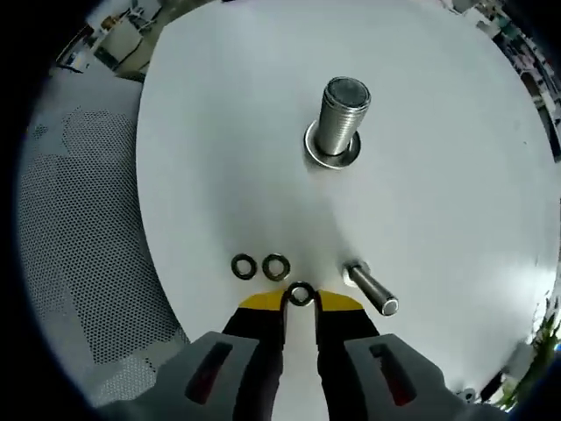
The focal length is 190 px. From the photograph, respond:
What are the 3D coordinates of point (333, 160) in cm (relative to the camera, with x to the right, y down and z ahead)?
(2.4, -3.0, 10.9)

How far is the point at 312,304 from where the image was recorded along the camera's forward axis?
12.2 cm

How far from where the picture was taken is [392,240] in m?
0.121

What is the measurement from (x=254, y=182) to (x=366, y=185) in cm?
7.9

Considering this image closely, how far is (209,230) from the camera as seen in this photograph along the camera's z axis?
0.418 ft

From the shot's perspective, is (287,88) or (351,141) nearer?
(351,141)

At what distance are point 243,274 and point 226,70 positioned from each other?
0.185 meters

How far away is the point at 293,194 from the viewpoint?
0.126 meters

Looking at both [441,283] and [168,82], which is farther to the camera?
[168,82]

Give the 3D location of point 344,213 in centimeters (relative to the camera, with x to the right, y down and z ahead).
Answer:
(3.4, 0.2, 12.4)

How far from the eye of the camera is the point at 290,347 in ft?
0.399

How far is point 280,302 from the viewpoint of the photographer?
0.292 feet

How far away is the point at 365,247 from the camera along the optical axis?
0.401 feet

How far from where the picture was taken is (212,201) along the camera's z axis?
12.8 cm

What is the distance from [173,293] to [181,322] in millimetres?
31

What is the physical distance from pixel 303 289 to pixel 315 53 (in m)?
0.209
